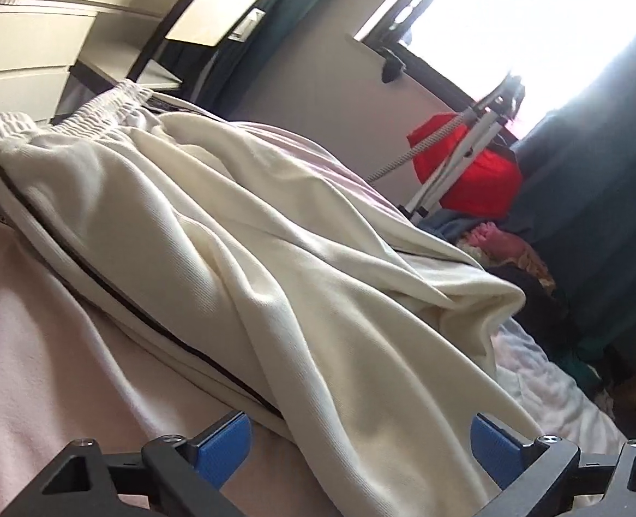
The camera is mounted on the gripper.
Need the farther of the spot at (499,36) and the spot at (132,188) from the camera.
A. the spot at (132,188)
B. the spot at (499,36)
B.

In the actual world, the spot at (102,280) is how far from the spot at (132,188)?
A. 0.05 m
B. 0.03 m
A.

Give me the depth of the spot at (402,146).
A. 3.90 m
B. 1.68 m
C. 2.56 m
B.

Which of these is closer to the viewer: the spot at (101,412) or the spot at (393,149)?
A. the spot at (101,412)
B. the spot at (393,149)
A.

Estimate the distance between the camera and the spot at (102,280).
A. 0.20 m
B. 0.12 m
A.

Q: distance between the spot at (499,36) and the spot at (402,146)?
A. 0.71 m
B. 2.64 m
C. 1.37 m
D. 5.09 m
A.

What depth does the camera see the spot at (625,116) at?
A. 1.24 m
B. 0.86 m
A.

